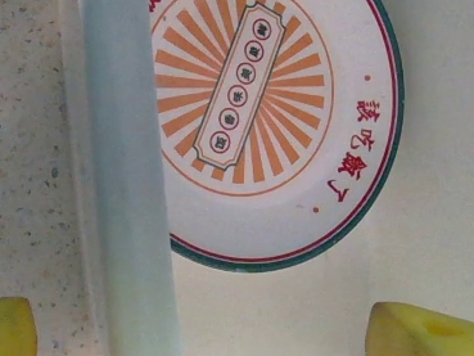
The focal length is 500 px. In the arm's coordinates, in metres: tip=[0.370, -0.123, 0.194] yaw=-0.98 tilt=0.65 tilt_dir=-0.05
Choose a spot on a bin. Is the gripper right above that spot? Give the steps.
Bin: at (109, 94)
Where the gripper would land: (192, 323)
Gap right in the image ≈ -0.017 m
Gap up in the image ≈ 0.044 m
Image right, in the arm's axes = (cos(yaw), sin(yaw)) = (cos(-0.98), sin(-0.98)) = (0.557, -0.830)
Image up, in the arm's axes = (-sin(yaw), cos(yaw)) = (0.830, 0.557)
Move = gap right · image right + gap up · image up = -0.017 · (0.557, -0.830) + 0.044 · (0.830, 0.557) = (0.027, 0.039) m
Target = tip + move = (0.370, -0.123) + (0.027, 0.039) = (0.397, -0.084) m
Length of the move = √(0.027² + 0.039²) = 0.047 m
Lined up (within 0.02 m)? 0.047 ≥ 0.02, so no
